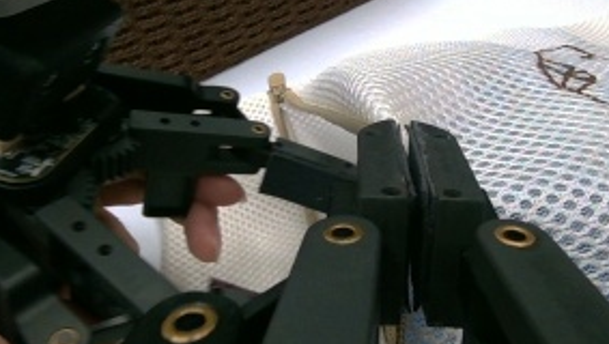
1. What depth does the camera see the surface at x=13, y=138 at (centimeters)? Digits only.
13.3
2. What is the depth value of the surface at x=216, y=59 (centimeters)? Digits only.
39.0
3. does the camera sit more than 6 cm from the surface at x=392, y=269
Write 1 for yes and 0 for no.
1
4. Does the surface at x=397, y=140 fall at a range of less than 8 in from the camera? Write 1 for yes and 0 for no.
1
